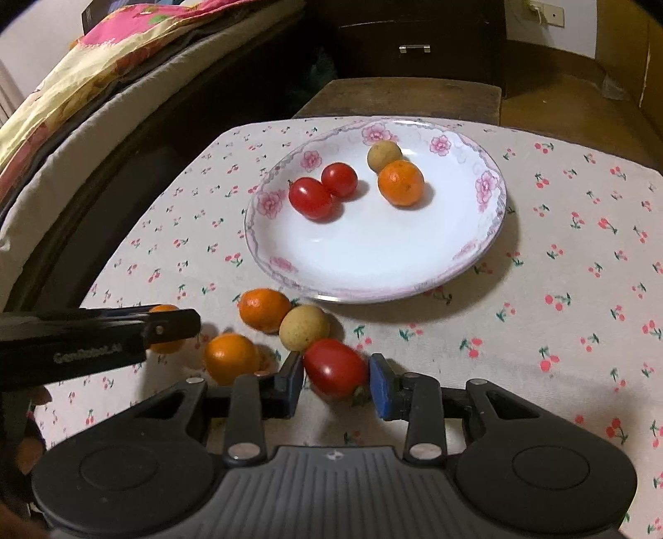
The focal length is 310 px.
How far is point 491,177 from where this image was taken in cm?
18.3

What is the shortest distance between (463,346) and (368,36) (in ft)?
3.153

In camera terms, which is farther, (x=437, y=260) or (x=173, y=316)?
(x=437, y=260)

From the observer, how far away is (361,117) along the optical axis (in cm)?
31.8

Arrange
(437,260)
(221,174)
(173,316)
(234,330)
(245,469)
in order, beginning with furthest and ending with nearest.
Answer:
1. (221,174)
2. (234,330)
3. (437,260)
4. (173,316)
5. (245,469)

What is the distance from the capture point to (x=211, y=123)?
0.481 m

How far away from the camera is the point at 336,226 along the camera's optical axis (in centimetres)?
23.1

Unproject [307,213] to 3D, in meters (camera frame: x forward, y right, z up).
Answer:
(0.229, -0.020, 0.057)

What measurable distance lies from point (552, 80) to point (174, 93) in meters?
1.251

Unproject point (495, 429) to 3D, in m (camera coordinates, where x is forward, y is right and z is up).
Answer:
(0.060, 0.038, -0.033)

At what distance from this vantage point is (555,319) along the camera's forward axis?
0.501 feet

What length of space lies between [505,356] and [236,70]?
0.668 meters

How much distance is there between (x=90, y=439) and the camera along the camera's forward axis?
0.155 ft

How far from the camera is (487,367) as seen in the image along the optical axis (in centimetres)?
15.4

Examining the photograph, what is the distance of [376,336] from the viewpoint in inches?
7.18

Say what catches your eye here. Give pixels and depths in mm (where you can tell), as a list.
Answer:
- longan [305, 328]: 174 mm
- mandarin [265, 310]: 183 mm
- bed [83, 91]
- wooden stool [398, 98]: 354 mm
- dark drawer cabinet [414, 46]: 686 mm
- red tomato [336, 367]: 135 mm

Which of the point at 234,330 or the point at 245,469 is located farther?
the point at 234,330
